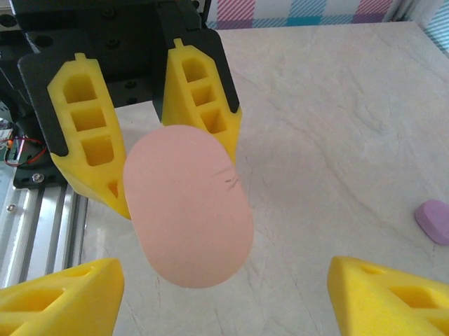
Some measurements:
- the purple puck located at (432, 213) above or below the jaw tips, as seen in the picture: above
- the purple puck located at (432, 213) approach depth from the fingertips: 0.227 meters
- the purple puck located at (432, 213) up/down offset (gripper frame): down: 0.137 meters
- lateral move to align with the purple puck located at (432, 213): right: 0.273 meters
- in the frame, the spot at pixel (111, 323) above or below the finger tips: below
